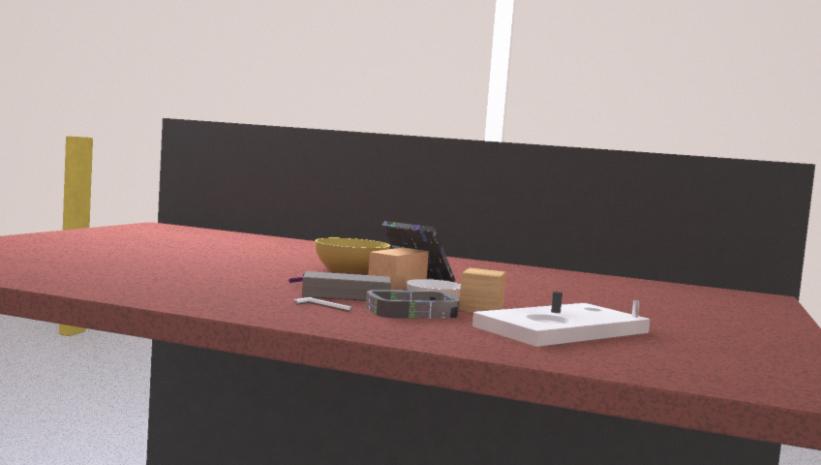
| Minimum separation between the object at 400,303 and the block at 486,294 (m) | 0.010 |
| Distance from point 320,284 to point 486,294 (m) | 0.197 |
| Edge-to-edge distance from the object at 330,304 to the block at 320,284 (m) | 0.030 |
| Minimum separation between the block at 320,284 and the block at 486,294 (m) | 0.084 |
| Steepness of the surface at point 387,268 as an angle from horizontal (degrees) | 90 |
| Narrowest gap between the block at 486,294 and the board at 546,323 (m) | 0.033 |
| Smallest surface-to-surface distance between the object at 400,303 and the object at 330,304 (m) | 0.022 |
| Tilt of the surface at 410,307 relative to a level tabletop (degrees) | 90 |
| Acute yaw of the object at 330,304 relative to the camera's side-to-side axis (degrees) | 36 |
